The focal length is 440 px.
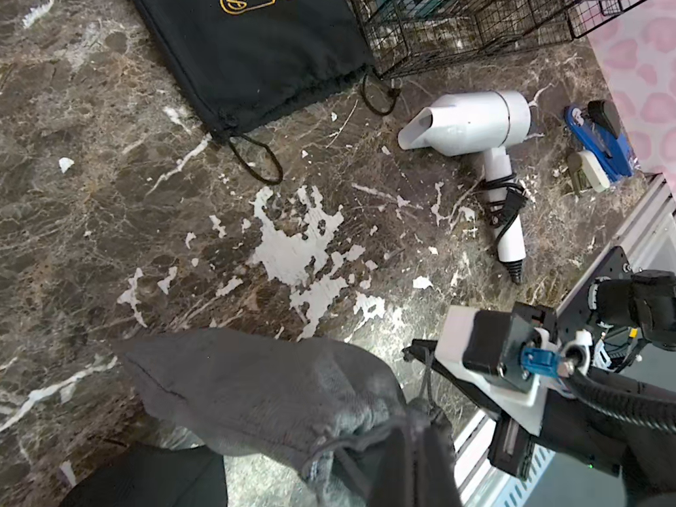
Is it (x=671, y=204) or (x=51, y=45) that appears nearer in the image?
(x=51, y=45)

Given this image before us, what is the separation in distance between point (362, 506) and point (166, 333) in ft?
0.882

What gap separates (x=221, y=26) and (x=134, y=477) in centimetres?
34.0

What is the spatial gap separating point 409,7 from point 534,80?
236 millimetres

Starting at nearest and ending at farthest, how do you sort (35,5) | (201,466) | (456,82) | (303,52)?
(201,466) < (35,5) < (303,52) < (456,82)

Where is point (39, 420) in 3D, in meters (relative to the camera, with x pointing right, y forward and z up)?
(-0.201, 0.360, -0.105)

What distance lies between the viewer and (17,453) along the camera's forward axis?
355 mm

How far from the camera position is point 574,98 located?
2.083ft

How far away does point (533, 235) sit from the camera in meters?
0.577

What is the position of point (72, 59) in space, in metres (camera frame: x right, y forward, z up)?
(-0.204, 0.371, 0.145)

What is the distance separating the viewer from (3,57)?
1.164 ft

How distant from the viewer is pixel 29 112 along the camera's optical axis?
0.360 metres

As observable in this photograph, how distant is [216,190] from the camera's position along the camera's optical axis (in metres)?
0.412

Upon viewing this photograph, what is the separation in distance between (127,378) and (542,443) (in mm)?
306

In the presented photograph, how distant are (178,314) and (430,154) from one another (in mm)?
306

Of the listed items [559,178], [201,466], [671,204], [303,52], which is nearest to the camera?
[201,466]

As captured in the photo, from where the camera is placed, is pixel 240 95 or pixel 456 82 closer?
pixel 240 95

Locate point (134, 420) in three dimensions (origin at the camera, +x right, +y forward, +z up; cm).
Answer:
(-14.9, 38.3, -11.6)

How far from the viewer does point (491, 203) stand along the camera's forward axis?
51.5 cm

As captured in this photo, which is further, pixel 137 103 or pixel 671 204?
pixel 671 204

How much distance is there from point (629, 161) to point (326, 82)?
0.508m

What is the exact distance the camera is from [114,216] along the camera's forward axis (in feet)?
1.249

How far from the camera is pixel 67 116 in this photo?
0.369 meters
